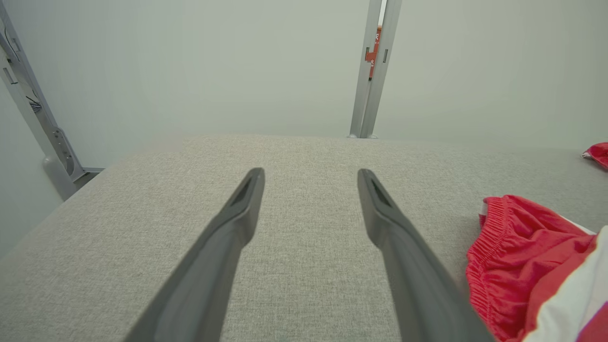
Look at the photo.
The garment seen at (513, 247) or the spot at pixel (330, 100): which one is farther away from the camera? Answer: The spot at pixel (330, 100)
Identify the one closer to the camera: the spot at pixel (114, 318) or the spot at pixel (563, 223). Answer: The spot at pixel (114, 318)
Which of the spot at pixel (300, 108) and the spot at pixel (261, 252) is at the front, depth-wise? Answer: The spot at pixel (261, 252)
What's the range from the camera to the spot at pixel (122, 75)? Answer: ~65.3 cm
